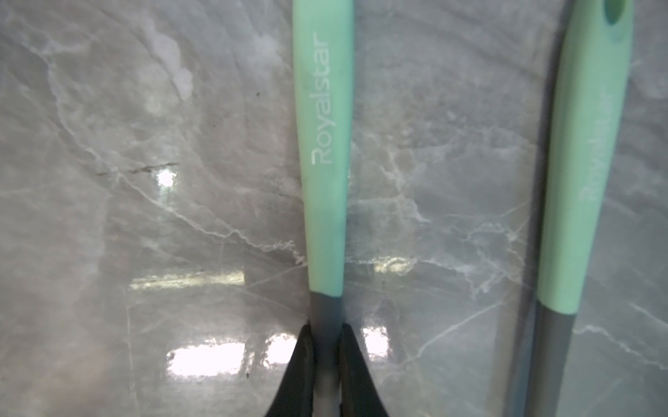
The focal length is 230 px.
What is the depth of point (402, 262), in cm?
9.5
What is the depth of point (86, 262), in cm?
8.6
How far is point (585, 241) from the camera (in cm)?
8.6
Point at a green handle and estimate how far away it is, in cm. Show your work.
Pixel: (323, 51)
Endpoints: (299, 148), (349, 148)
Apparent span = 349 - 299 = 50 px
Real span ≈ 1.6 cm
Distance = focal length · real span / apparent span = 230 · 1.6 / 50 = 7.4 cm
